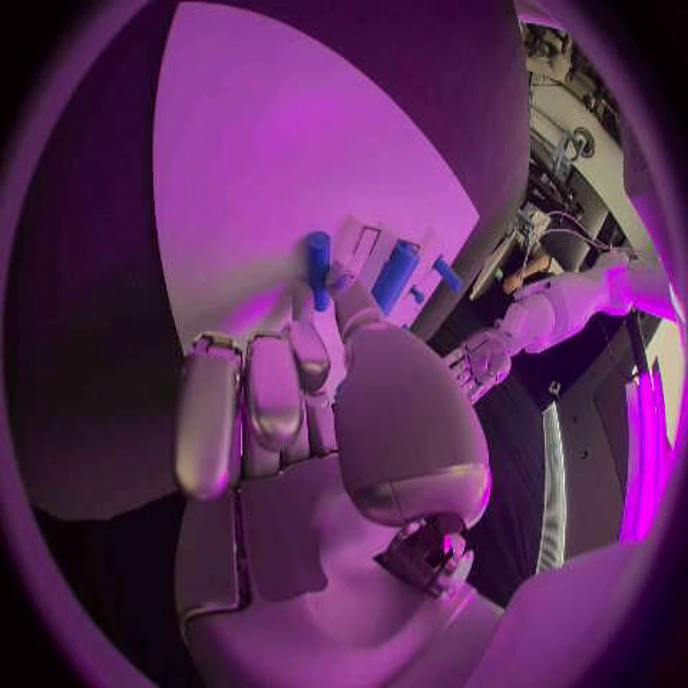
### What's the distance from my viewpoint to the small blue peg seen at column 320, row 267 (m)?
0.120

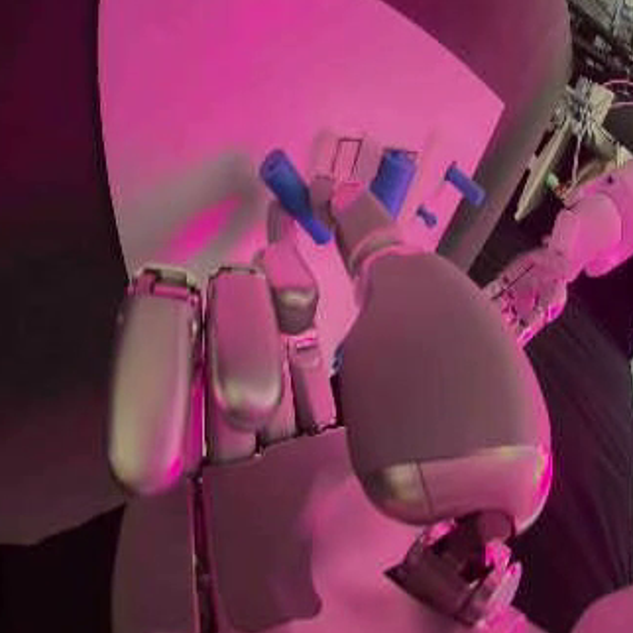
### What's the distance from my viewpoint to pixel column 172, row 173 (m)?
0.104

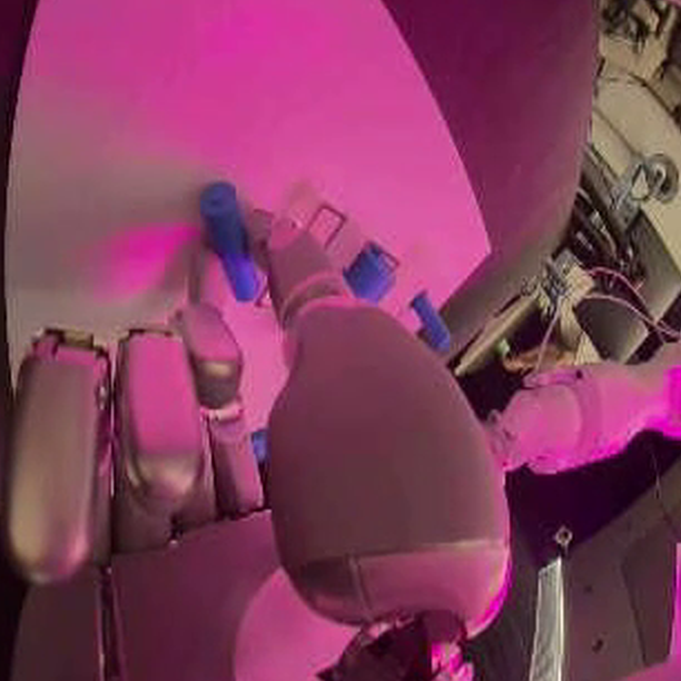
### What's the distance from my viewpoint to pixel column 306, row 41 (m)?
0.084

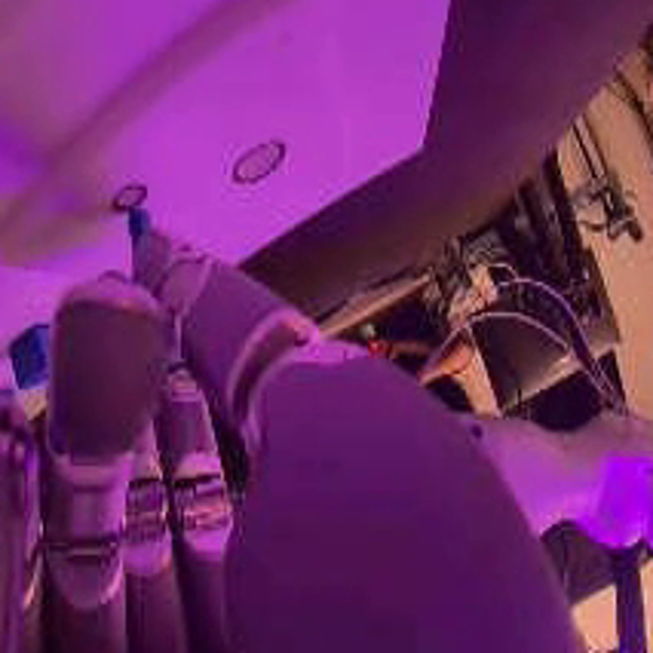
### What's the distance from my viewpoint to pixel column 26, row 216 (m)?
0.103

